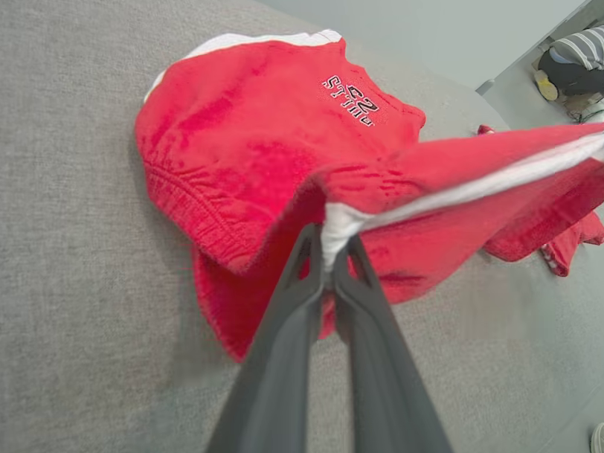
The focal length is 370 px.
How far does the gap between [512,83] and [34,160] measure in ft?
8.778

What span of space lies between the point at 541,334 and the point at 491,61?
97.2cm

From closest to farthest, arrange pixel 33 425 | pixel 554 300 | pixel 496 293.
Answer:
pixel 33 425, pixel 496 293, pixel 554 300

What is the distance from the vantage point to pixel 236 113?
0.216 metres

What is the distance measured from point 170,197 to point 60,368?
0.083 m

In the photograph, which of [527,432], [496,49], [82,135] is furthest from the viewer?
[496,49]

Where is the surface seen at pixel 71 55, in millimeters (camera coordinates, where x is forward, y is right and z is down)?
(197, -125, -93)

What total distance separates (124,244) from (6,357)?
59mm

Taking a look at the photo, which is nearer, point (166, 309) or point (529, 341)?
point (166, 309)

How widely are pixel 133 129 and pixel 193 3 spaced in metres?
0.148

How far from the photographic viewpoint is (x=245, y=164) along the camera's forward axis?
0.195 metres

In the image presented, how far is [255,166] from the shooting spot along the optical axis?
196mm

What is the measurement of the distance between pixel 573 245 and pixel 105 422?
0.514 m

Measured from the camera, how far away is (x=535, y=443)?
269 mm

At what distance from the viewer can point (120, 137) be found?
0.622 ft

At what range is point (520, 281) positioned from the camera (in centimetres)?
35.5

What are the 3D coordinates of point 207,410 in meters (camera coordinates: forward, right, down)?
(0.158, -0.040, 0.079)

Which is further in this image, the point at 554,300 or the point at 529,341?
the point at 554,300

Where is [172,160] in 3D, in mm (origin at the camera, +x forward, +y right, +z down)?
(183, -64, -33)

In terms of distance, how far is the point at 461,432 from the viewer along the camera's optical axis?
23.3 centimetres

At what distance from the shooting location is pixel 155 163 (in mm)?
181

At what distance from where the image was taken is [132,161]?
0.188 m
